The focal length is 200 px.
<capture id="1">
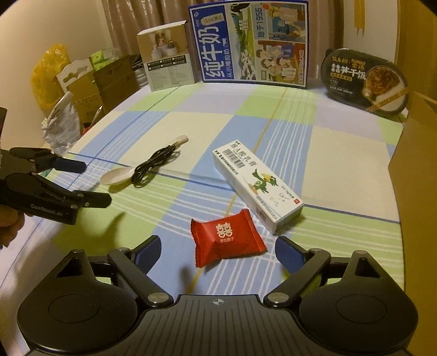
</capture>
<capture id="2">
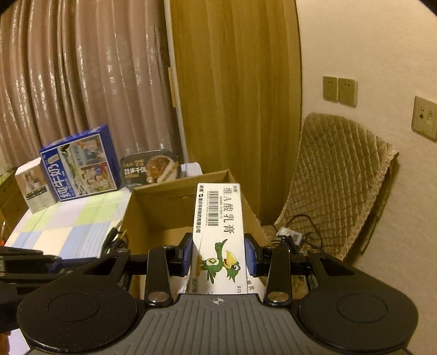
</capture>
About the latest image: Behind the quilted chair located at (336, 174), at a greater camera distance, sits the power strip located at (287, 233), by 7.0 inches.
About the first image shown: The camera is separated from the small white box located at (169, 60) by 17.7 inches.
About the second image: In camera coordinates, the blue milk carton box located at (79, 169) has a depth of 23.4 inches.
